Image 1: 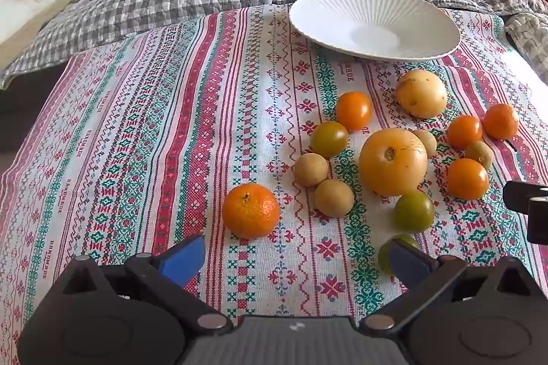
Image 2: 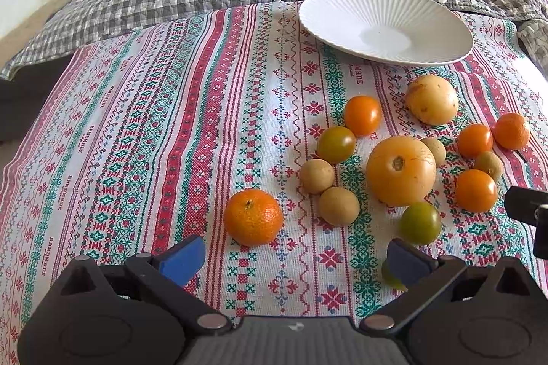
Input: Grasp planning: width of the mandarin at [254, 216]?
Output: 0.037 m
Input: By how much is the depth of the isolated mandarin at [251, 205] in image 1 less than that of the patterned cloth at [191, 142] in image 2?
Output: 0.070 m
